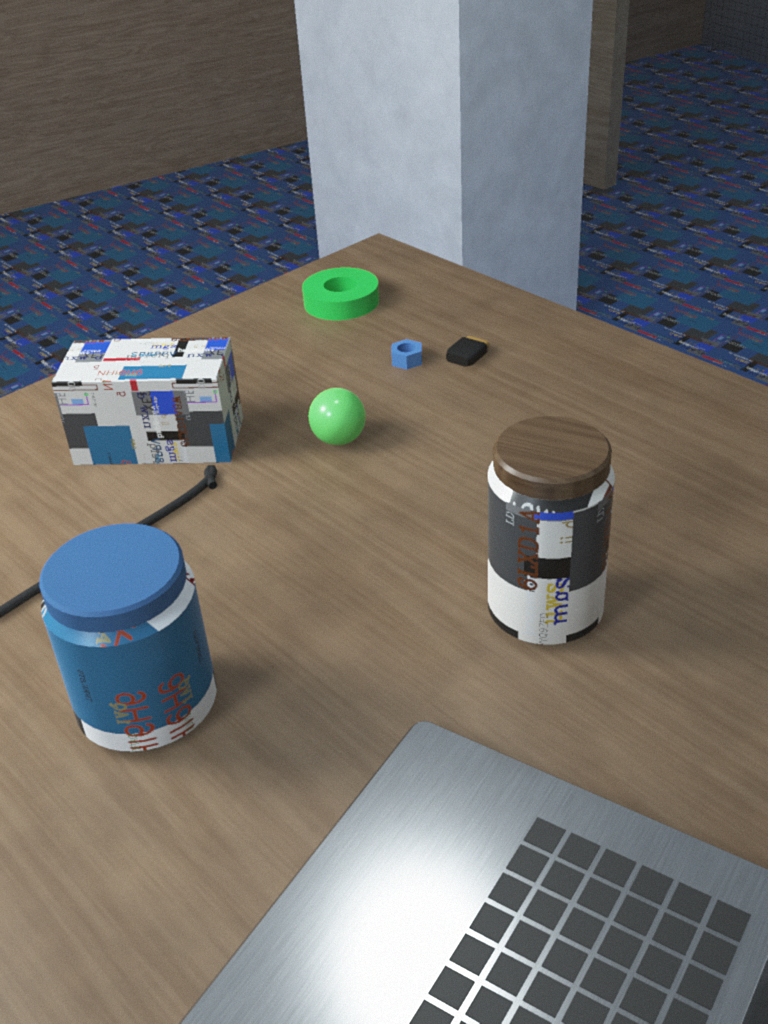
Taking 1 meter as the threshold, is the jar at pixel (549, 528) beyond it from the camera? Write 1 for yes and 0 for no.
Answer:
0
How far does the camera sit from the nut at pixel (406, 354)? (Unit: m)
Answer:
Approximately 0.960 meters
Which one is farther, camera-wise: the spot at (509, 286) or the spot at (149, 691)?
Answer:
The spot at (509, 286)
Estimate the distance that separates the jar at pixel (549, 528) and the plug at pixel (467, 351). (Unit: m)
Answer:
Approximately 0.364 meters
